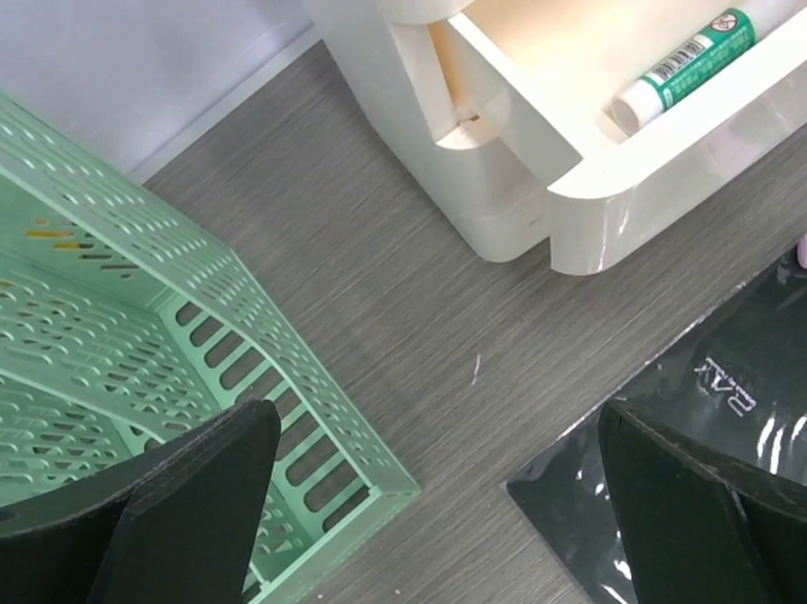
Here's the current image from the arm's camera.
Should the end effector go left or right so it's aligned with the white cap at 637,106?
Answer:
right
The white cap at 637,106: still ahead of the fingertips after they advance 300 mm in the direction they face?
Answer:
no
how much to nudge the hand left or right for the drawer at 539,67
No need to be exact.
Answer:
45 mm to the right
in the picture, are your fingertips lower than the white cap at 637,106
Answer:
yes
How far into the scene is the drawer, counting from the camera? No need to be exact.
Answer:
251 mm
